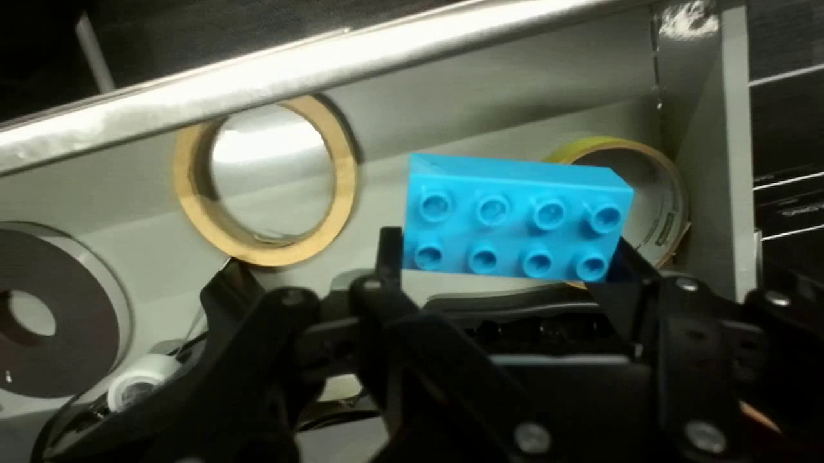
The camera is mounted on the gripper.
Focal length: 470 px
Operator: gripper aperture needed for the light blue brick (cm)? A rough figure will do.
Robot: 4 centimeters
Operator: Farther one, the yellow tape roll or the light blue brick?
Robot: the yellow tape roll
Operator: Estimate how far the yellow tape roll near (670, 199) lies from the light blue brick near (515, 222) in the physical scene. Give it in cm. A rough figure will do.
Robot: 15 centimeters
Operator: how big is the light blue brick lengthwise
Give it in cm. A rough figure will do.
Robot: 7 centimeters
